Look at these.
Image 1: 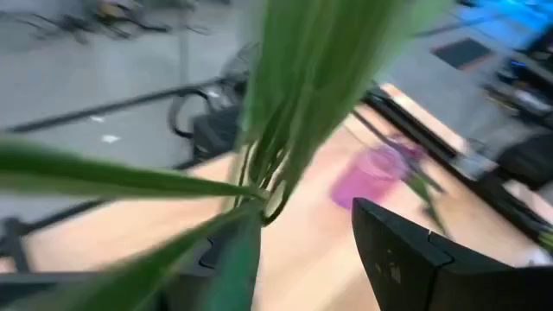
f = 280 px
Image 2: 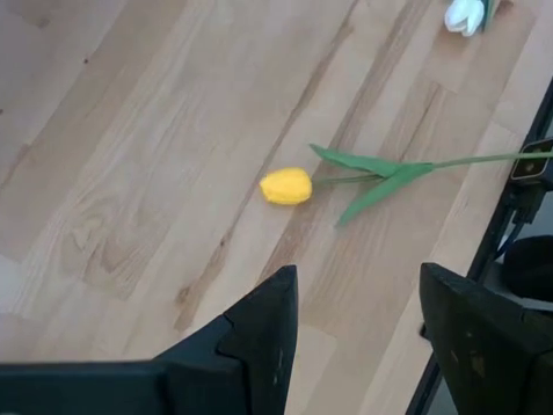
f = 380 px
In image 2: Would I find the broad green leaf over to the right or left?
right
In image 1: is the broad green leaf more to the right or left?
left
